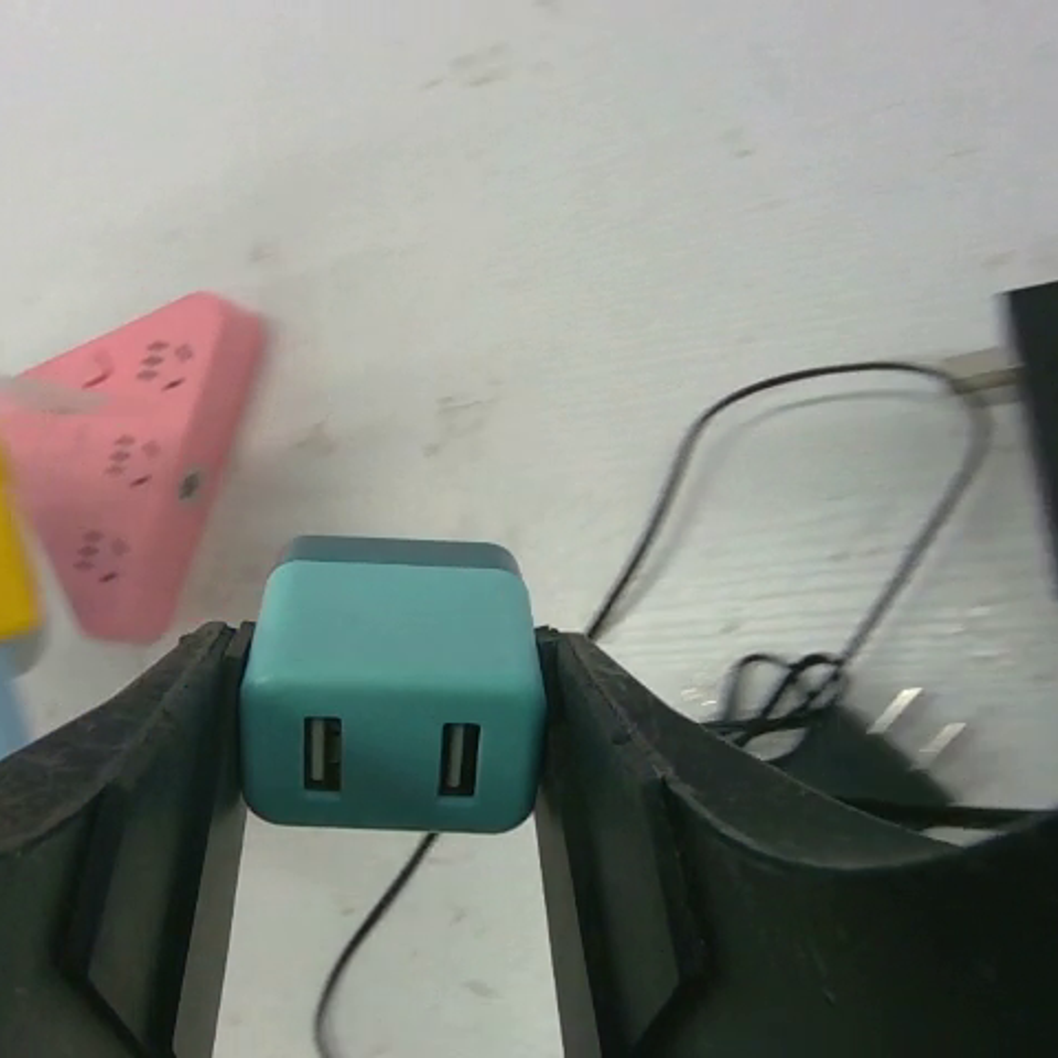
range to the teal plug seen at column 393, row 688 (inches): 4.7
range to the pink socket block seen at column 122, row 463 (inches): 15.7
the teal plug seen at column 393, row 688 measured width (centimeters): 3.8
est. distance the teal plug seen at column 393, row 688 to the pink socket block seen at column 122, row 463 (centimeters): 30.5
